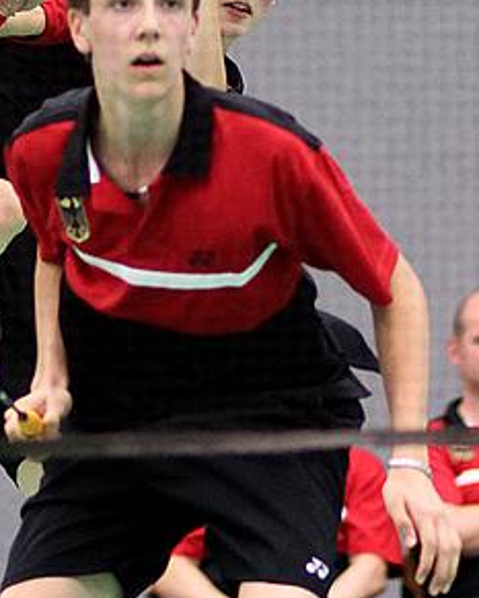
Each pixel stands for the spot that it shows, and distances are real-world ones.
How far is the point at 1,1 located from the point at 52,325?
2.95 ft

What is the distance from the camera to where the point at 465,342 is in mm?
16010

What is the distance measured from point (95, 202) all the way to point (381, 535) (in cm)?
849

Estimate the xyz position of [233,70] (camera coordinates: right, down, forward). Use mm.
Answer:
(-13, -474, 10052)

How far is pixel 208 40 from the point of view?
8.75 m

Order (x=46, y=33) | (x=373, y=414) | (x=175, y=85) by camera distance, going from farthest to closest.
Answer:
(x=373, y=414) > (x=46, y=33) > (x=175, y=85)

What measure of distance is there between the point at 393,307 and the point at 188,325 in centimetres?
35

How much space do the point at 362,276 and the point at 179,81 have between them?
466 mm

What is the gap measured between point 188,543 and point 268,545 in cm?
805

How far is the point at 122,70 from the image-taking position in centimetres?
771

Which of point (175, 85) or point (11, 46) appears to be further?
point (11, 46)

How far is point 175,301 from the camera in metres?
8.02

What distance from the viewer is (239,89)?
9770mm

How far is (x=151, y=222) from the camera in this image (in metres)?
7.92

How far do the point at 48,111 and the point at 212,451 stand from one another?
0.93 m

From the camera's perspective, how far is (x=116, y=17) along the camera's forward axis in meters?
7.74

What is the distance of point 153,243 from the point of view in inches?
313

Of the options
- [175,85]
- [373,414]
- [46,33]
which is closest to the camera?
[175,85]

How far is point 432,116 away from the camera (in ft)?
64.5

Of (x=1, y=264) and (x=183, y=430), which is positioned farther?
(x=1, y=264)

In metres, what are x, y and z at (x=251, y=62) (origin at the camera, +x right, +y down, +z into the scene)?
(0.05, -0.95, 19.53)

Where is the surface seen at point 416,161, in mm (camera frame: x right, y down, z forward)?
(715, -557, 19579)

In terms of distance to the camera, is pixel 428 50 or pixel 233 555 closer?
pixel 233 555
